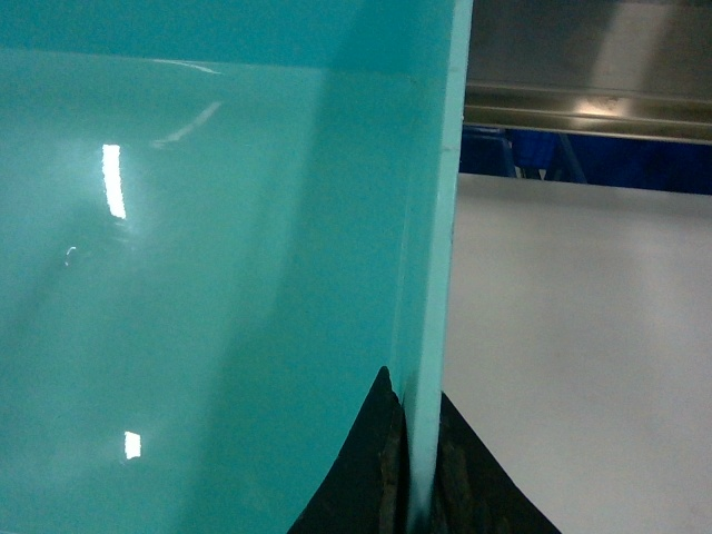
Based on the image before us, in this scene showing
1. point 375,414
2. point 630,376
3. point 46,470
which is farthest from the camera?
point 630,376

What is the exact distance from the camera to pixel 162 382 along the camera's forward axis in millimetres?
179

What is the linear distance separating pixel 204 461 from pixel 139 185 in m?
0.123

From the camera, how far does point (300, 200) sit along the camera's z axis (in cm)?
19.8

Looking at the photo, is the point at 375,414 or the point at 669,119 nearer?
the point at 375,414

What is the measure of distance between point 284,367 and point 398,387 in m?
0.095

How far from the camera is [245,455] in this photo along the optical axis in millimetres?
169

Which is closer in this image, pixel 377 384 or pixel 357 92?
pixel 377 384

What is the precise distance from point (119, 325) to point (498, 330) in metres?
0.270

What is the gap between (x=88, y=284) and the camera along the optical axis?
19.2 centimetres

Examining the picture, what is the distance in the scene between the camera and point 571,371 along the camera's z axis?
0.340 m

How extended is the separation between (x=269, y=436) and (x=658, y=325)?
335mm

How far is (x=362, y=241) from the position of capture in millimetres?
192

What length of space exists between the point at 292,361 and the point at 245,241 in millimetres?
56

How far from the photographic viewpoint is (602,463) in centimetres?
30.5

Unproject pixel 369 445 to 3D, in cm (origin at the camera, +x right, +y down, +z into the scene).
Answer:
(0.1, 2.7, 7.3)

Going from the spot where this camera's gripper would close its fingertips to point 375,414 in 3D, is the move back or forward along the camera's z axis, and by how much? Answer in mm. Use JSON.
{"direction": "back", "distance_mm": 22}

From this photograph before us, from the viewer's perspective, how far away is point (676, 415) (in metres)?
0.322

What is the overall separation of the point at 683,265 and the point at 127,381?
0.432 meters

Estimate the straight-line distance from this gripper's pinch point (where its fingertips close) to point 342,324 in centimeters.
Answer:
8.3

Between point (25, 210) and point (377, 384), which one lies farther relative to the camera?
point (25, 210)

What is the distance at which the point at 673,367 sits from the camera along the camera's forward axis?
1.122ft

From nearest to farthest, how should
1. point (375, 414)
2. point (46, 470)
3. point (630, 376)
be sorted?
point (375, 414), point (46, 470), point (630, 376)

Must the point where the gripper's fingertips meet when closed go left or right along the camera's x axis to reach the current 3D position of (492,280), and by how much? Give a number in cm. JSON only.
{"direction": "right", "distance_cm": 10.0}

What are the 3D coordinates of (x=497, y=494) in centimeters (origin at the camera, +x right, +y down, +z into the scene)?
(2.0, 3.2, 6.5)

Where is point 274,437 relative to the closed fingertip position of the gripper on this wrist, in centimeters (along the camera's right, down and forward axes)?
(-4.3, 3.8, 6.9)

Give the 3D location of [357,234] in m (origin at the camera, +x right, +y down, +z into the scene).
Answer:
(-0.002, -0.019, 0.193)
